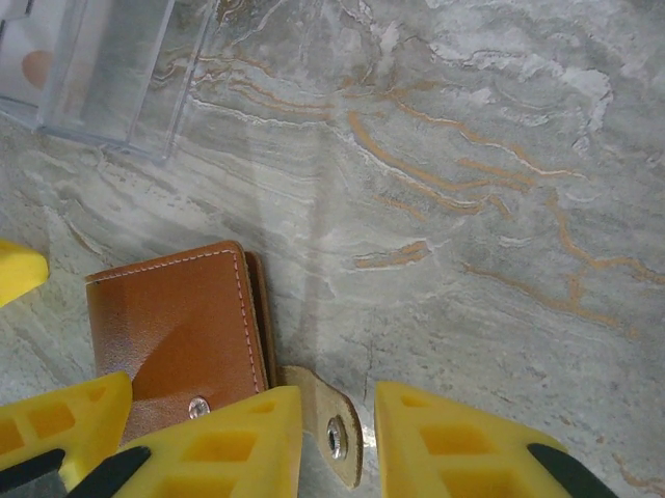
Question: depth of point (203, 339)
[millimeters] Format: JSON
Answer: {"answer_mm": 130}

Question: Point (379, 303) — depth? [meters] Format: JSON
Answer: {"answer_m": 0.132}

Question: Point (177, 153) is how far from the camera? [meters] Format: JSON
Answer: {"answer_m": 0.159}

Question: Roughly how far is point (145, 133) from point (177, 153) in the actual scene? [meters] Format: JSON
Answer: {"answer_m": 0.019}

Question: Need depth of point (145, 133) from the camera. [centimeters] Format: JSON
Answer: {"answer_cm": 16.5}

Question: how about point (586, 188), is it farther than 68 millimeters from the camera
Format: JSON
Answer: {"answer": true}

